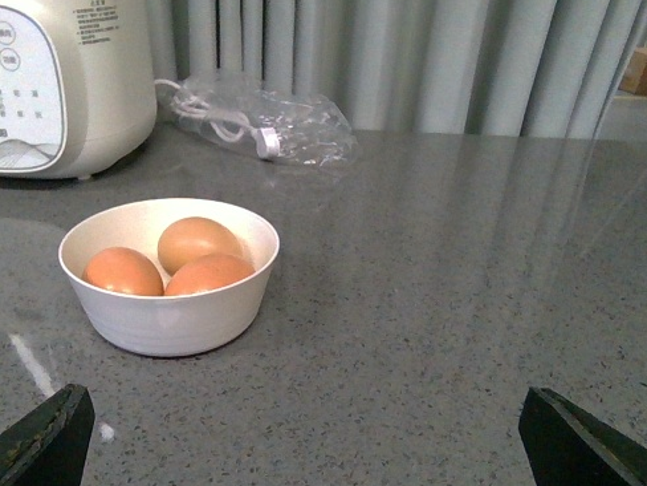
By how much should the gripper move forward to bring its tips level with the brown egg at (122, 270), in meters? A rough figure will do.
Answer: 0.16 m
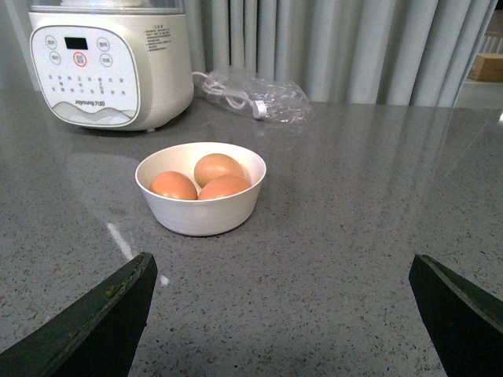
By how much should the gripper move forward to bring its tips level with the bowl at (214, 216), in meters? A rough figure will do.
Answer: 0.14 m
